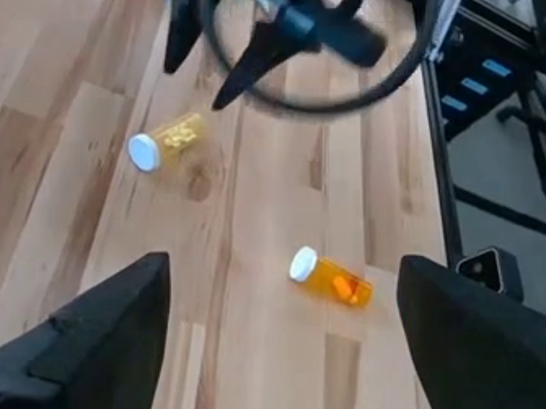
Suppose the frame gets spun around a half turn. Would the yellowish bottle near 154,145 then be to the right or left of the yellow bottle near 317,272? Right.
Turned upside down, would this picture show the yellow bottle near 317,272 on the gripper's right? No.
